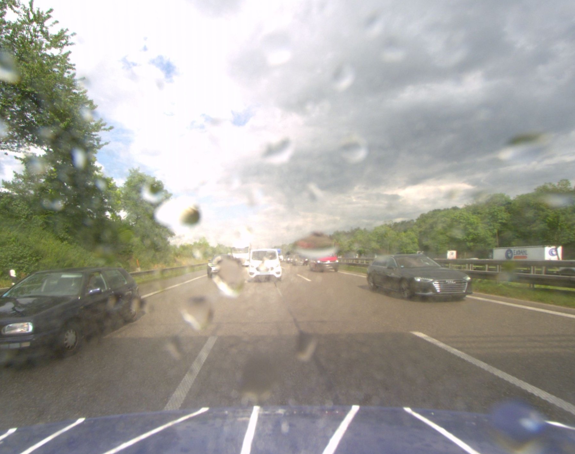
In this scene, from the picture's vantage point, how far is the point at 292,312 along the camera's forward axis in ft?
26.9

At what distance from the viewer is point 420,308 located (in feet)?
28.6

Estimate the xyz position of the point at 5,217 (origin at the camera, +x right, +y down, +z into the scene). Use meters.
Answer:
(-16.53, -0.57, 15.60)

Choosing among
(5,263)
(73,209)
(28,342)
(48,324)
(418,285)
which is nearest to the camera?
(28,342)

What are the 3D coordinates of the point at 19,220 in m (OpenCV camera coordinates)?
(-16.75, -0.41, 16.66)

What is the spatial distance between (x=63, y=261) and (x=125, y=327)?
12992 mm

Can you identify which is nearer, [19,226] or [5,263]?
[5,263]

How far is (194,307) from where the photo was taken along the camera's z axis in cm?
922

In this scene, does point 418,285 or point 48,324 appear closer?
point 48,324

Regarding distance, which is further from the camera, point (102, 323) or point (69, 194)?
point (69, 194)

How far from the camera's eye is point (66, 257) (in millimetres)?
15695

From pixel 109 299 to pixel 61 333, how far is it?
171cm

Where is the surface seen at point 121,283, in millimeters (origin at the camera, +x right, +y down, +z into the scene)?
(-3989, 1348, 6493)

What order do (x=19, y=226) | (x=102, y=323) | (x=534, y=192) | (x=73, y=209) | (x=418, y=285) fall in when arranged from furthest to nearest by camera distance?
(x=534, y=192) → (x=73, y=209) → (x=19, y=226) → (x=418, y=285) → (x=102, y=323)

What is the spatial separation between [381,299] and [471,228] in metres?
53.7

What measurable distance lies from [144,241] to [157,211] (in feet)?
17.6

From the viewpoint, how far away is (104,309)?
5.31 m

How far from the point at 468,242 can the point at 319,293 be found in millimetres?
53490

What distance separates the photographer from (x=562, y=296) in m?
8.93

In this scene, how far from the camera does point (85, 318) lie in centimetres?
459

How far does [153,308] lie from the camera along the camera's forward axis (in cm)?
901

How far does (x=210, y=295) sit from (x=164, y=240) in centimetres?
2667

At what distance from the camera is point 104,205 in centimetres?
2352
